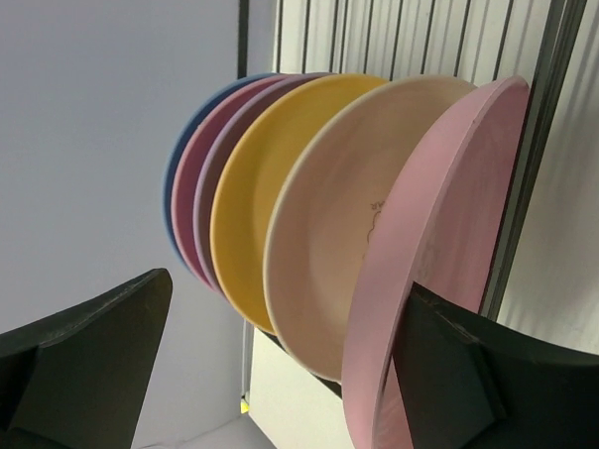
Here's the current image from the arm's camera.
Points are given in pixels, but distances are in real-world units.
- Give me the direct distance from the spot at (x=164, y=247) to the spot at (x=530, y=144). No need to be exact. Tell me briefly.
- 425 mm
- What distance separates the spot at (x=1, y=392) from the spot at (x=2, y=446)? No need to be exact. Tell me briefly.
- Close to 12 mm.
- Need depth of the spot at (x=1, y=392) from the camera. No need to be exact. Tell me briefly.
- 61 mm.
